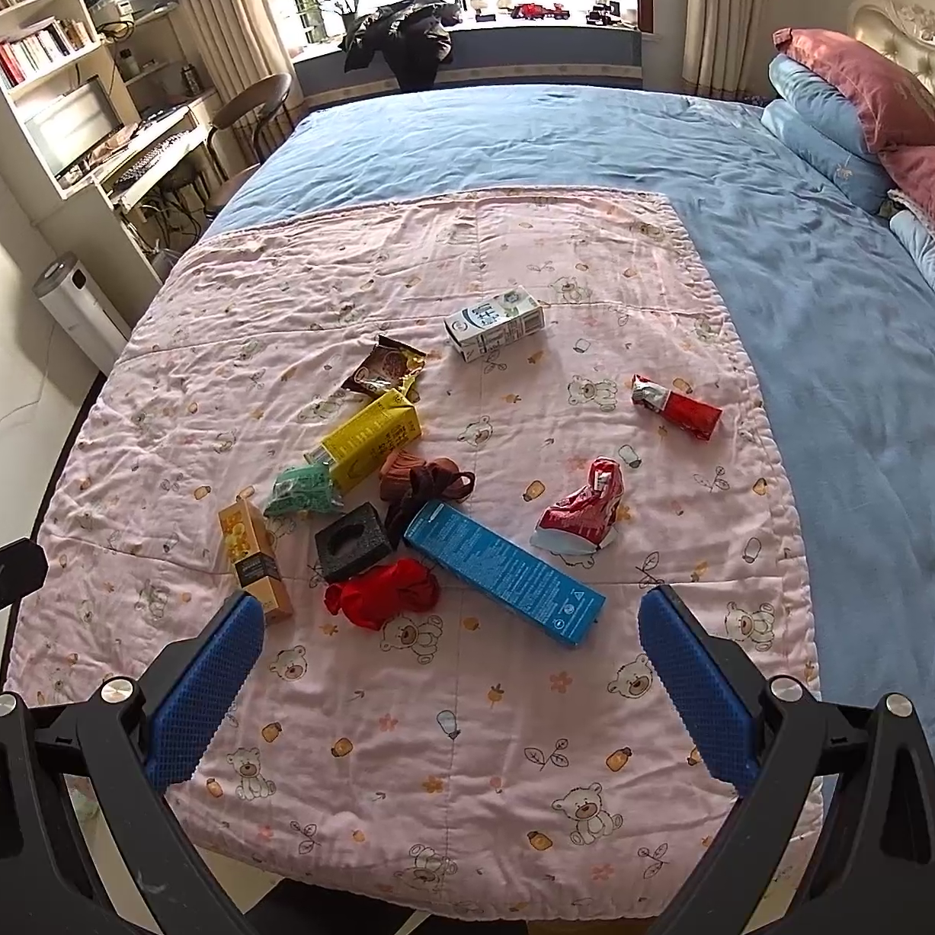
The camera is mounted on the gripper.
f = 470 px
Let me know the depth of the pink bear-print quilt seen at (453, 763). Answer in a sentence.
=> The pink bear-print quilt is at a depth of 33.8 centimetres.
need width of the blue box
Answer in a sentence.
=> Width-wise, the blue box comes in at 4.6 centimetres.
